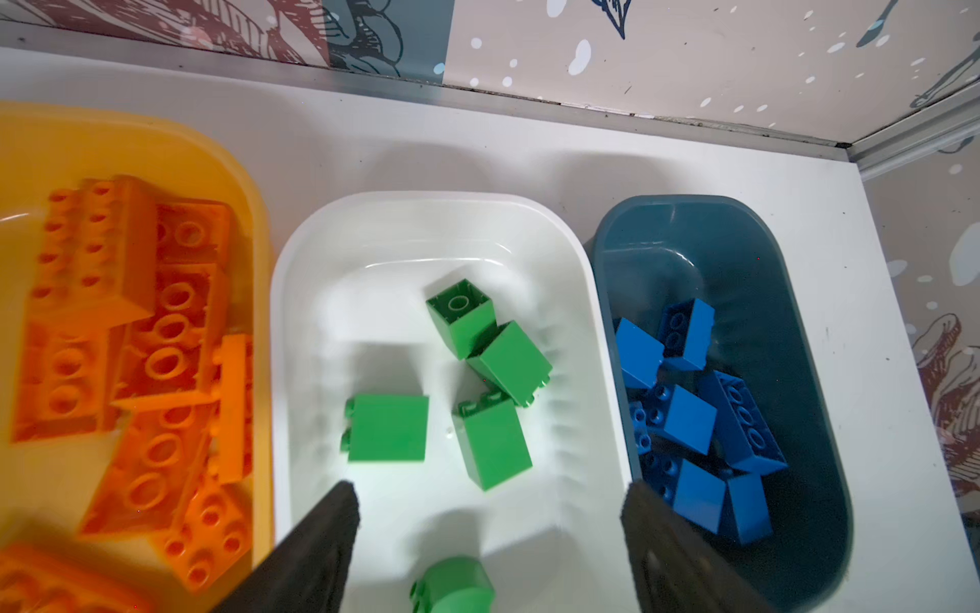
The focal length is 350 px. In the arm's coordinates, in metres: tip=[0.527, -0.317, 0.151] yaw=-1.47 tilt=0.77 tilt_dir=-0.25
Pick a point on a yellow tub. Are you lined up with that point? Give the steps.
Yellow tub: at (249, 211)
Going straight down, the gripper lands at: (427, 446)
Error right in the picture ≈ -0.087 m
Error up in the picture ≈ 0.100 m
Picture right, in the arm's axes = (cos(yaw), sin(yaw)) = (cos(-1.47), sin(-1.47)) = (0.101, -0.995)
Picture up, in the arm's axes = (-sin(yaw), cos(yaw)) = (0.995, 0.101)
Move = error right × picture right + error up × picture up = -0.087 × (0.101, -0.995) + 0.100 × (0.995, 0.101) = (0.091, 0.097) m
Goal = tip + move = (0.527, -0.317) + (0.091, 0.097) = (0.618, -0.220) m
Length of the move = √(0.091² + 0.097²) = 0.133 m
Lined up (within 0.02 m)? 0.133 ≥ 0.02, so no
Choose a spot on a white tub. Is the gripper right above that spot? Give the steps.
White tub: at (318, 255)
Going straight down, the gripper lands at: (427, 446)
Error right in the picture ≈ -0.059 m
Error up in the picture ≈ 0.088 m
Picture right, in the arm's axes = (cos(yaw), sin(yaw)) = (cos(-1.47), sin(-1.47)) = (0.101, -0.995)
Picture up, in the arm's axes = (-sin(yaw), cos(yaw)) = (0.995, 0.101)
Move = error right × picture right + error up × picture up = -0.059 × (0.101, -0.995) + 0.088 × (0.995, 0.101) = (0.082, 0.068) m
Goal = tip + move = (0.527, -0.317) + (0.082, 0.068) = (0.609, -0.249) m
Length of the move = √(0.082² + 0.068²) = 0.107 m
Lined up (within 0.02 m)? 0.107 ≥ 0.02, so no
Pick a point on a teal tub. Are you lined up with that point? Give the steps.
Teal tub: at (751, 297)
Going straight down, the gripper lands at: (427, 446)
Error right in the picture ≈ 0.246 m
Error up in the picture ≈ 0.091 m
Picture right, in the arm's axes = (cos(yaw), sin(yaw)) = (cos(-1.47), sin(-1.47)) = (0.101, -0.995)
Picture up, in the arm's axes = (-sin(yaw), cos(yaw)) = (0.995, 0.101)
Move = error right × picture right + error up × picture up = 0.246 × (0.101, -0.995) + 0.091 × (0.995, 0.101) = (0.115, -0.236) m
Goal = tip + move = (0.527, -0.317) + (0.115, -0.236) = (0.642, -0.553) m
Length of the move = √(0.115² + (-0.236)²) = 0.263 m
Lined up (within 0.02 m)? 0.263 ≥ 0.02, so no
